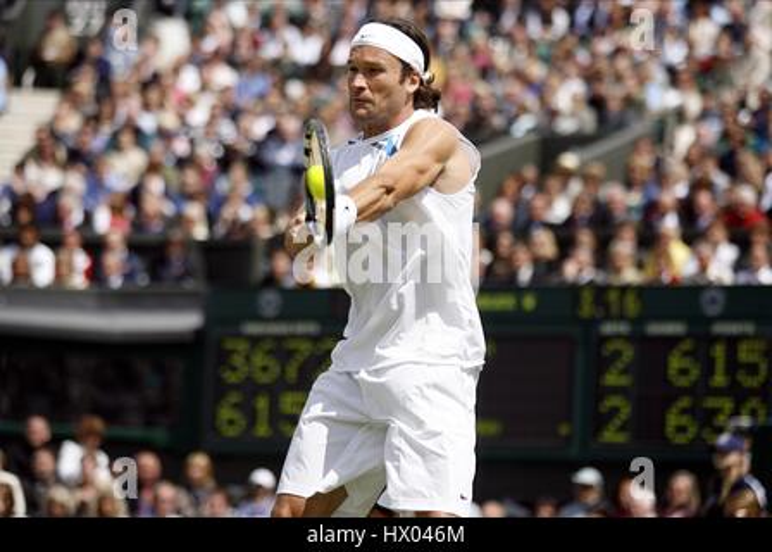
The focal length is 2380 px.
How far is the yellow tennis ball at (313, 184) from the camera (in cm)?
783.2
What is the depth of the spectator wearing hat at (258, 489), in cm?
1539.8
